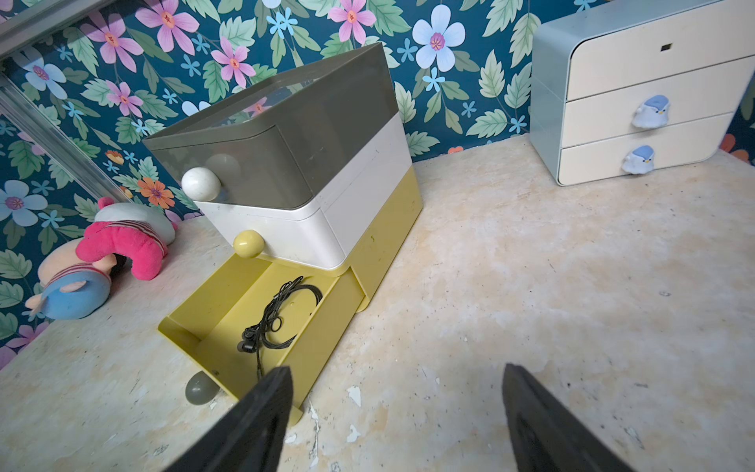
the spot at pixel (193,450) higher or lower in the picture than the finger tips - Lower.
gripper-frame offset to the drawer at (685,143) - Right: 352 millimeters, up: 33 millimeters and forward: 267 millimeters.
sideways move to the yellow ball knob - Left: 149 millimeters.
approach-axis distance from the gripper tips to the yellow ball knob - 175 millimeters.
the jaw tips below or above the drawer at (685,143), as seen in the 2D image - Below.
